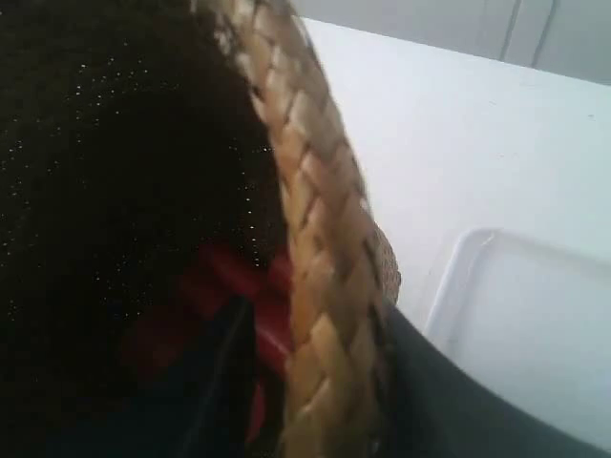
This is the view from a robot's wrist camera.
Input: I'd like the distance from the camera to the point at 499,332.
Output: 36.4 cm
Input: Which is farther away in this picture, the point at 603,296 or the point at 470,127?
Output: the point at 470,127
Input: Which sits closer to the camera, the point at 375,158 or the point at 555,33, in this frame?
Output: the point at 375,158
Input: From this vantage point, how far off is the point at 428,187?
Output: 45.8 cm
